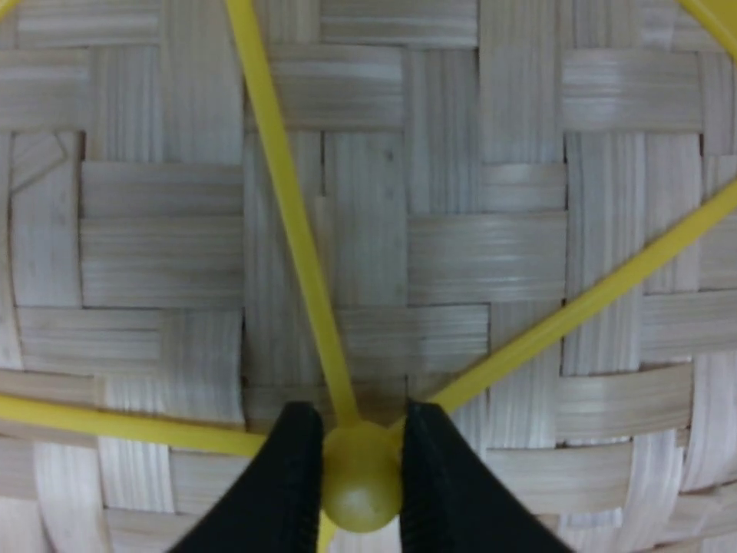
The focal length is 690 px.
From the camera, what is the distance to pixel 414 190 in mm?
124

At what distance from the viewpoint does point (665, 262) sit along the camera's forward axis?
0.426 feet

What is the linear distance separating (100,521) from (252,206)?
0.066 metres

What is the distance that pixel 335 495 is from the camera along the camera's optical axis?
111 millimetres

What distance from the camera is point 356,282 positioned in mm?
123

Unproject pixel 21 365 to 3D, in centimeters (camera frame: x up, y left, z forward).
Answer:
(-1.6, 6.3, 12.5)

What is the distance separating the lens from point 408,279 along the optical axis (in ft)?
0.407

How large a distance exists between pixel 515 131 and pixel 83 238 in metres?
0.079

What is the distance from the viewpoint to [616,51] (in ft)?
0.403

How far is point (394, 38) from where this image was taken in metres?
0.118

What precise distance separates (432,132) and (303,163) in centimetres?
2.3

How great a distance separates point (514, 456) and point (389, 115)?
66 millimetres

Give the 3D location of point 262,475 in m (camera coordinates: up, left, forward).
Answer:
(-0.026, 0.014, 0.090)

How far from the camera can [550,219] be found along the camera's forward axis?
0.127 m

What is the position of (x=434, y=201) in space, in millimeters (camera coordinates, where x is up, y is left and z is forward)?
(13, -12, 124)

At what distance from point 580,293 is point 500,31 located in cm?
4.8

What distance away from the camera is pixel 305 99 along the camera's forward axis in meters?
0.119
